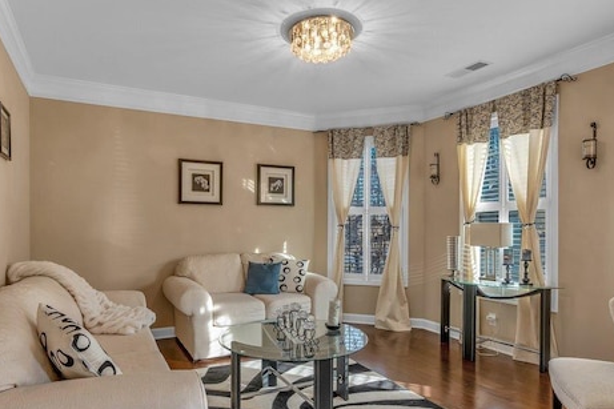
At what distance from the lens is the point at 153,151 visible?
4223 mm

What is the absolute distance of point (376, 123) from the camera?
16.3 feet

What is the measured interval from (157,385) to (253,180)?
11.8ft

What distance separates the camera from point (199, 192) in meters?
4.42

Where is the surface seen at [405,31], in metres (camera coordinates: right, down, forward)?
(0.70, -1.24, 2.99)

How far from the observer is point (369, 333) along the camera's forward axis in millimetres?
4450

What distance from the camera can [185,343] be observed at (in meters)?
3.59

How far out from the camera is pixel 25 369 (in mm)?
1336

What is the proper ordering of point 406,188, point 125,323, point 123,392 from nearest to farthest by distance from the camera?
point 123,392, point 125,323, point 406,188

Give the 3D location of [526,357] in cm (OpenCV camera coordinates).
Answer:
(196, 138, 359)

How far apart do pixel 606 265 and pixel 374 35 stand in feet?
8.22

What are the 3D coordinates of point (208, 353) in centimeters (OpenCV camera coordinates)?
(-89, 134, 341)

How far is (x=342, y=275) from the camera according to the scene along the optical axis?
16.2 feet

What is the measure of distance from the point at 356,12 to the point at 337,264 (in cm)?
300

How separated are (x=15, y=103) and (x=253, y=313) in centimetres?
267

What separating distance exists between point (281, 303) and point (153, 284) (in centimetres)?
145

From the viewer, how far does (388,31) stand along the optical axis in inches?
117

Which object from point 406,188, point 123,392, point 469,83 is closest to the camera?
point 123,392

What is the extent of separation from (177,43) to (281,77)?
42.1 inches

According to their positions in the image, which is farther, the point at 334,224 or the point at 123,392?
the point at 334,224

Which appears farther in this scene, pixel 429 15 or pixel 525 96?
pixel 525 96

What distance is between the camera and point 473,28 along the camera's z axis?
9.82 feet

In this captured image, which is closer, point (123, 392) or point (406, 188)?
point (123, 392)
